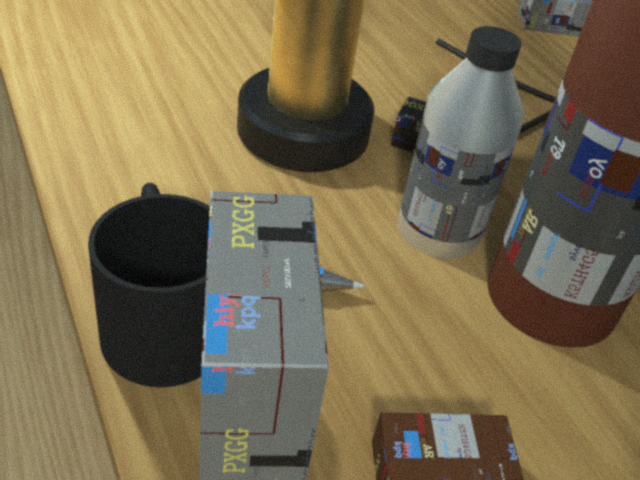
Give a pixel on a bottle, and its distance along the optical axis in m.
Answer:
[463,148], 0.473 m

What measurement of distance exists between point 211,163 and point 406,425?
270 mm

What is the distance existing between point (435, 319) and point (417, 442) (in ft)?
0.383

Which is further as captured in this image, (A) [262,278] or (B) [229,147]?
(B) [229,147]

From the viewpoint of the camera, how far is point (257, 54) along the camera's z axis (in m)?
0.704

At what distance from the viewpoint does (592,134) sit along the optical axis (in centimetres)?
39.7

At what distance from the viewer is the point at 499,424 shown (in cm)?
40.5

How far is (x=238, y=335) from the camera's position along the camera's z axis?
24.7cm

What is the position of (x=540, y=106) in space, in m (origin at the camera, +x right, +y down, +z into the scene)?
(0.197, -0.119, 0.695)

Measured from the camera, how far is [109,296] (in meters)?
0.391

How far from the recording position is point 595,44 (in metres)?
0.381

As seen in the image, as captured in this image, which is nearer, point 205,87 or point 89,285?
point 89,285

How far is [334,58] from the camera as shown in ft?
1.787

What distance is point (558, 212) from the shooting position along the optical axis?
43.3cm

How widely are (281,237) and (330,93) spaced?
0.302 meters

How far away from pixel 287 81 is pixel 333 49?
43mm

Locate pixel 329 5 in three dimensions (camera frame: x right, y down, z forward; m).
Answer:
(0.006, -0.155, 0.514)

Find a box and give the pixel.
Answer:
(261,338)

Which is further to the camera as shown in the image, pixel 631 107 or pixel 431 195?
pixel 431 195
